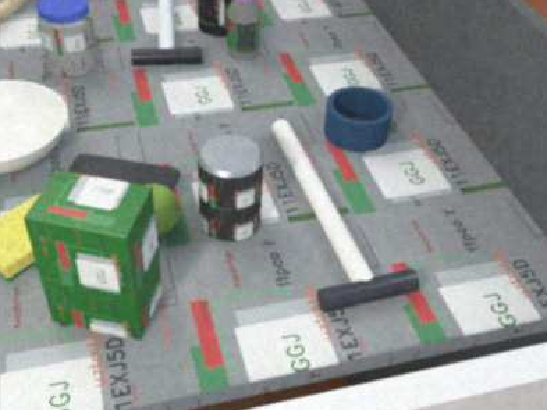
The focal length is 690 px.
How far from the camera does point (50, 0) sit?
1.004m

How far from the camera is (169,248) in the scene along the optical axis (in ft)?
2.641

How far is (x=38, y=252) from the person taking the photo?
2.112 ft

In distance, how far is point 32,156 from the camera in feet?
2.775

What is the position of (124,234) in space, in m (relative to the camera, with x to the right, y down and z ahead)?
(-0.131, 0.026, 0.605)

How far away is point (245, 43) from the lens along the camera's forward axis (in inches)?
42.71

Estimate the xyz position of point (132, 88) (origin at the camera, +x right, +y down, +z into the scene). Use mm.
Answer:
(-212, -176, 1037)

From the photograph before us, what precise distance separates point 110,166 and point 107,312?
0.264 metres

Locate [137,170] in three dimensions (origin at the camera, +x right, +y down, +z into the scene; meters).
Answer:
(-0.177, -0.045, 0.890)

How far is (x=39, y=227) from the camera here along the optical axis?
618 millimetres

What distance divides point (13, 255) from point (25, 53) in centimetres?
46.5

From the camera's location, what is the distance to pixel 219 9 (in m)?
1.117

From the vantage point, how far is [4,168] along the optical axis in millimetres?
839

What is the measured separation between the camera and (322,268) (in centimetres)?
79.3
